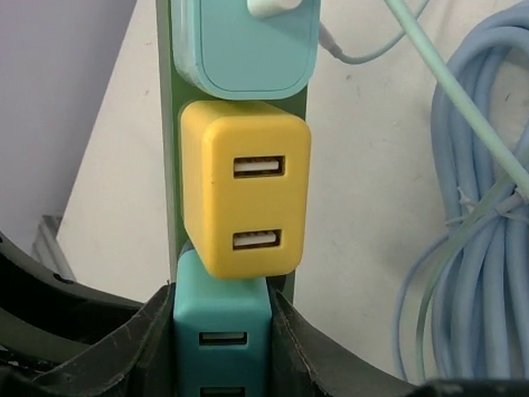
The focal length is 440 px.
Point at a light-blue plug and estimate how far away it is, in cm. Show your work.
Position in the image: (245, 37)
Edge pixels: (172, 34), (318, 34)
Apparent span = 318 - 172 = 146 px
Actual span ≈ 3.4 cm
Depth = focal length · actual span / apparent span = 440 · 3.4 / 146 = 10.2 cm
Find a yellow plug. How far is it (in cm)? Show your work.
Position in the image: (245, 204)
Edge pixels: (244, 103), (244, 277)
Apparent span = 277 - 103 = 174 px
Actual span ≈ 4.2 cm
Depth = focal length · actual span / apparent span = 440 · 4.2 / 174 = 10.6 cm
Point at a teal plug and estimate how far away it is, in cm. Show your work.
Position in the image: (219, 353)
Edge pixels: (175, 335), (268, 335)
Apparent span = 268 - 175 = 93 px
Actual span ≈ 2.4 cm
Depth = focal length · actual span / apparent span = 440 · 2.4 / 93 = 11.4 cm
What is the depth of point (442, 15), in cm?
21.6
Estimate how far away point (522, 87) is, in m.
0.189
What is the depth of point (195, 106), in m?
0.111
